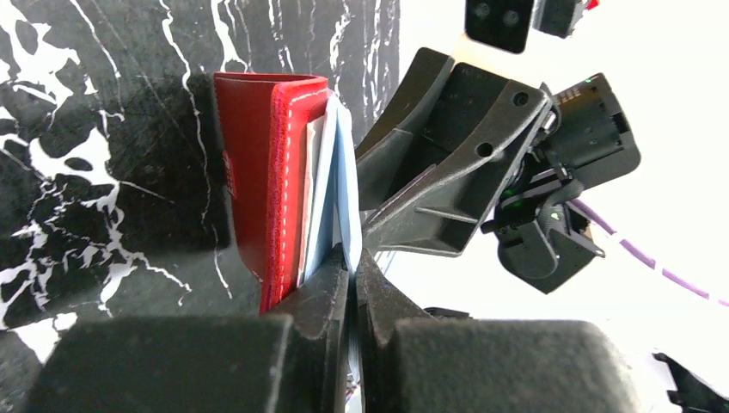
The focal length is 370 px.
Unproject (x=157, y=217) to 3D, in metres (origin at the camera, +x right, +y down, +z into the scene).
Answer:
(-0.094, 0.003, 0.174)

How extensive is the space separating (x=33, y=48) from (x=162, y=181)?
0.068 m

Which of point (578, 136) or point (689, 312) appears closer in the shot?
point (578, 136)

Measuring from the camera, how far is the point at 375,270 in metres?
0.115

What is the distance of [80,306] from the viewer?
144mm

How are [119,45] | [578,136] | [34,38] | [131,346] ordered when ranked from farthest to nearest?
[578,136] > [119,45] > [34,38] > [131,346]

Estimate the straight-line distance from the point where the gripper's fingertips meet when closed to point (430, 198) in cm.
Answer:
6.4

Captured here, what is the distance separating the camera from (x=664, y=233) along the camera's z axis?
0.561 m

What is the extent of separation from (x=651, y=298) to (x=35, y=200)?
0.806m

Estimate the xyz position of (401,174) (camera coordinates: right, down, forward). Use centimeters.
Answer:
(2.7, -2.2, 23.2)

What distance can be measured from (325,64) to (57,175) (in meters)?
0.236

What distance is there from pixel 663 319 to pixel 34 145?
2.774ft

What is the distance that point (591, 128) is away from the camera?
254 mm

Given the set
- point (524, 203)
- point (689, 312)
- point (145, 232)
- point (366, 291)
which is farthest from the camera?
point (689, 312)

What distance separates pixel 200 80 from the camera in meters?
0.188

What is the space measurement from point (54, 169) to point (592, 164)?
0.308 m

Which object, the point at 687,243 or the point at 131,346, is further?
the point at 687,243

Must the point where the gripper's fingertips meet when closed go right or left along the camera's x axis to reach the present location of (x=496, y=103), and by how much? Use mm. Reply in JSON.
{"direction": "right", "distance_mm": 77}

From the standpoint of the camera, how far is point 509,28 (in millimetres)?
208

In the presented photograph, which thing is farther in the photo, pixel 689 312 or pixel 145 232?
pixel 689 312

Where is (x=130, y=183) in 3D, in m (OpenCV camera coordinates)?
(-0.097, -0.011, 0.157)

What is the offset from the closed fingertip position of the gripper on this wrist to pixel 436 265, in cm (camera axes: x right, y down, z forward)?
(15.9, 9.3, 59.3)

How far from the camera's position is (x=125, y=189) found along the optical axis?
0.156 meters

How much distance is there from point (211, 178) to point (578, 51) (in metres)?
0.520

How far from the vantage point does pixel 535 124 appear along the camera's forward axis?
0.640 ft

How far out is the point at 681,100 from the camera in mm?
484

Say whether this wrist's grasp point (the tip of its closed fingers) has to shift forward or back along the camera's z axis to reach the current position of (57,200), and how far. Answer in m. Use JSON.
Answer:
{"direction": "back", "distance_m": 0.018}
